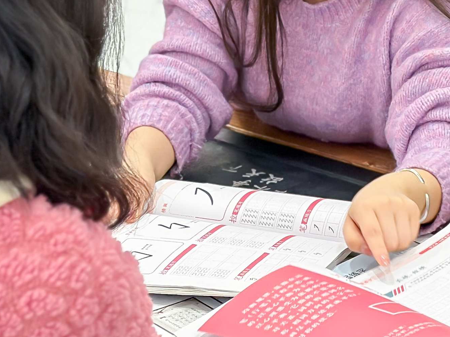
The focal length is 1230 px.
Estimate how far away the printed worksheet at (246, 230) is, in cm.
145.0
